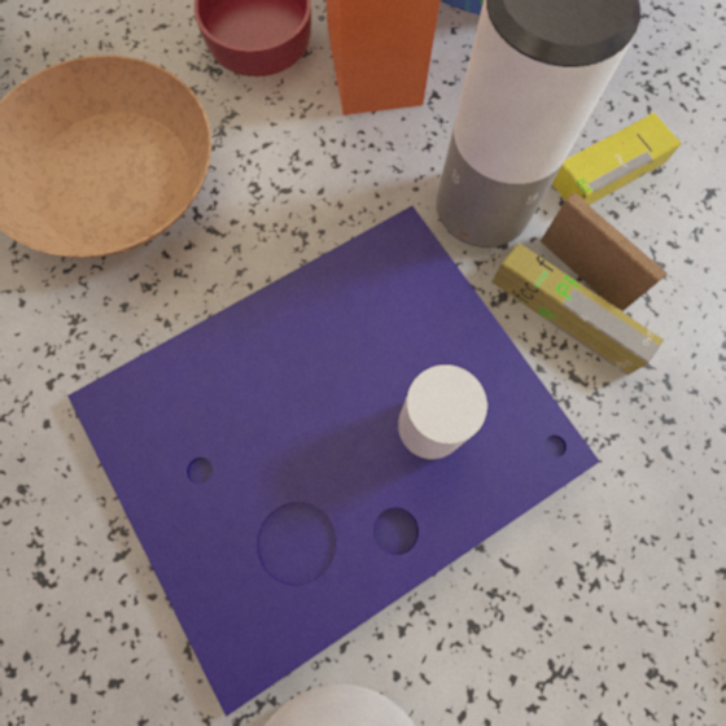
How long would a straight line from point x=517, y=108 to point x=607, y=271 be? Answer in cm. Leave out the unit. 11.2
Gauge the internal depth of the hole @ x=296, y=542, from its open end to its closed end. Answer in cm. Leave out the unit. 0.3
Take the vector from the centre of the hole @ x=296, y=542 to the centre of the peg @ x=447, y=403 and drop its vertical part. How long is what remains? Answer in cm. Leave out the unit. 8.3
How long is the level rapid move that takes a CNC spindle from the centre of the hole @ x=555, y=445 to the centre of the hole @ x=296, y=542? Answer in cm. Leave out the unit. 13.0
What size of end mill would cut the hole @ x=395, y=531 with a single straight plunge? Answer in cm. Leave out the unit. 2.1
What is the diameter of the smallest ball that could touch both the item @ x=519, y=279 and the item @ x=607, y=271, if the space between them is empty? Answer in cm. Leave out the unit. 1.2
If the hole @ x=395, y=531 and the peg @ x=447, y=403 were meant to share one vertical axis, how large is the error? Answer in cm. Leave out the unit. 5.2
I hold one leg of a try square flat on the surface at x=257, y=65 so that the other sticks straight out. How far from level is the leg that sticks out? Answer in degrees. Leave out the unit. 6
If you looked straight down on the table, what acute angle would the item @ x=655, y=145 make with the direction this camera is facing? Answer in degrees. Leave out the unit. 57
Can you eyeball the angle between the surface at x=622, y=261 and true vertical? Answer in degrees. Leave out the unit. 1
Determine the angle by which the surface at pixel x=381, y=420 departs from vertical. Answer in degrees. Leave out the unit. 90
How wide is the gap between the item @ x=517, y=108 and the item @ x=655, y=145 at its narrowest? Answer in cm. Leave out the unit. 1.6
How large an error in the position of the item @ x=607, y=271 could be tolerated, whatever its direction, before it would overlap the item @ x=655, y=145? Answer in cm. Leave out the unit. 2.0
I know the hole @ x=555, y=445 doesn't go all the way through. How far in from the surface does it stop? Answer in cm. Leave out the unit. 0.4
